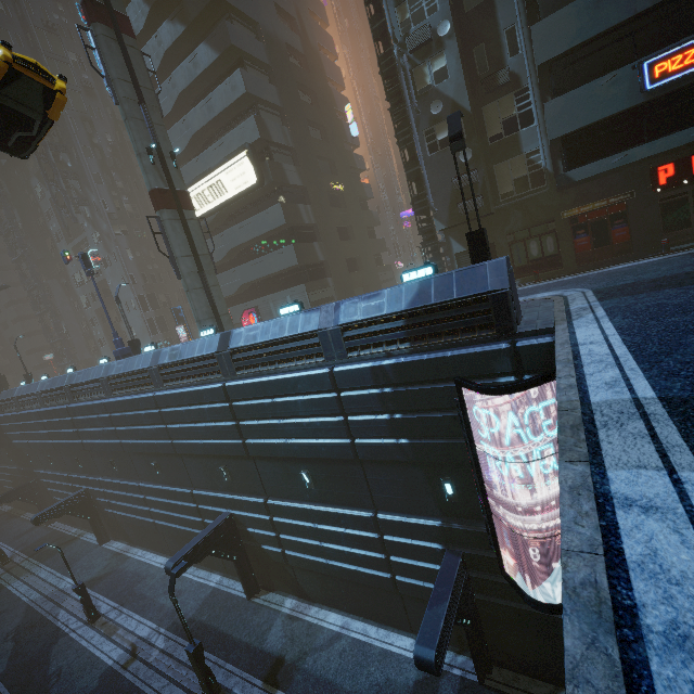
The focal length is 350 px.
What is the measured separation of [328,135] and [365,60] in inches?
1228

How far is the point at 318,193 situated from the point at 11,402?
35401 mm

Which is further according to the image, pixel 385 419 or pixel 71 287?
pixel 71 287

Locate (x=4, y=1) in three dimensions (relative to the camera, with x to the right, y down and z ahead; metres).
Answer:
(-36.57, -36.92, 37.09)

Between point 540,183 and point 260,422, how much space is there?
18.6m

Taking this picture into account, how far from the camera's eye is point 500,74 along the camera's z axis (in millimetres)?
17359

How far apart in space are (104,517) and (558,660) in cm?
3219

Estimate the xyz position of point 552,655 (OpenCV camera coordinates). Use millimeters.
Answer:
(6815, 10231, 11508)

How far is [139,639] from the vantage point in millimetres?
18219

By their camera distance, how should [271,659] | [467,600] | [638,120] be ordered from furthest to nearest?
1. [271,659]
2. [638,120]
3. [467,600]

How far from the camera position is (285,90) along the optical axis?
2773 cm

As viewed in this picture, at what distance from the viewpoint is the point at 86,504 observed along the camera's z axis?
91.1ft

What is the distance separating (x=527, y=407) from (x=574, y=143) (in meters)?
12.6

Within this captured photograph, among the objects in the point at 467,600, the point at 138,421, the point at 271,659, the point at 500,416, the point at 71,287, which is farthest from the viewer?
the point at 71,287

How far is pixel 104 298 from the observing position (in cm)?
4634

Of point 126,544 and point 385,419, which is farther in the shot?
point 126,544

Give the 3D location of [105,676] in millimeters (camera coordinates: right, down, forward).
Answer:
(-11603, 15827, 16688)

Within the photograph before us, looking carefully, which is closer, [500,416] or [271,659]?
[500,416]

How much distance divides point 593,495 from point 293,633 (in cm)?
1821

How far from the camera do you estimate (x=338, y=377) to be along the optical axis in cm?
1230

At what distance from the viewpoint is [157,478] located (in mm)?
21891

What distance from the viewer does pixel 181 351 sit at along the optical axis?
1777 centimetres

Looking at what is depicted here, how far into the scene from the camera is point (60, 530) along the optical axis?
109 ft
